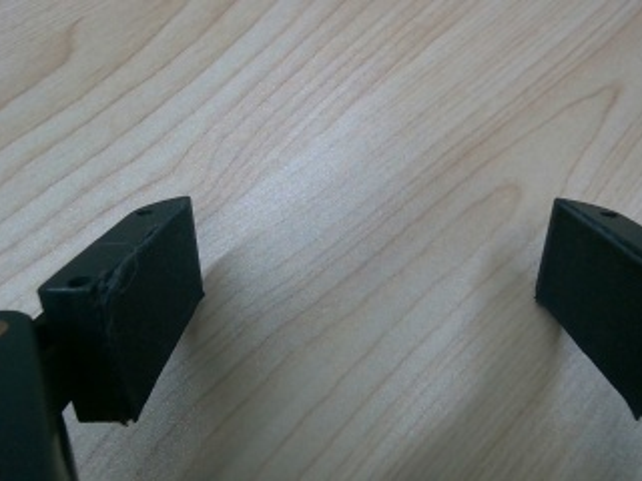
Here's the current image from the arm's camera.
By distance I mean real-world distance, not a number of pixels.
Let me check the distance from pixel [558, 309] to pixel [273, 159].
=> ~81 millimeters
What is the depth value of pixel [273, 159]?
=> ~123 millimeters
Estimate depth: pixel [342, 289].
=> ~108 millimeters
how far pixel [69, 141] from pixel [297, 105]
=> ~67 millimeters
